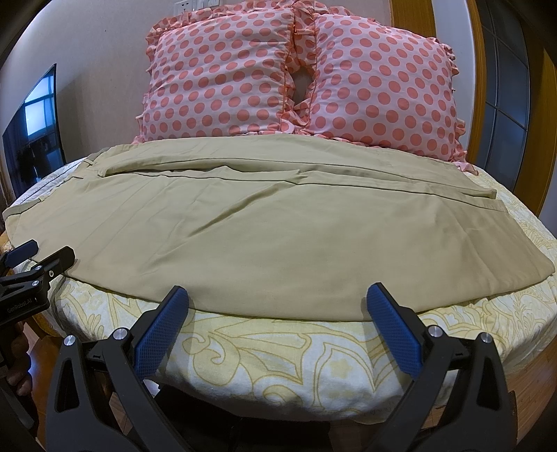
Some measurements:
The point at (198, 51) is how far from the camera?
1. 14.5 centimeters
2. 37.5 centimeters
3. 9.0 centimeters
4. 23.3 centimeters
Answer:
2. 37.5 centimeters
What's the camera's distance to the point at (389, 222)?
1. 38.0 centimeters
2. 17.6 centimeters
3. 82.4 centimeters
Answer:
2. 17.6 centimeters
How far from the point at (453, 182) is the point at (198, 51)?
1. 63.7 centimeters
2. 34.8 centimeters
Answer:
1. 63.7 centimeters
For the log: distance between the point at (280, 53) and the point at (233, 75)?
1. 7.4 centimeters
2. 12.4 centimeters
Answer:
2. 12.4 centimeters
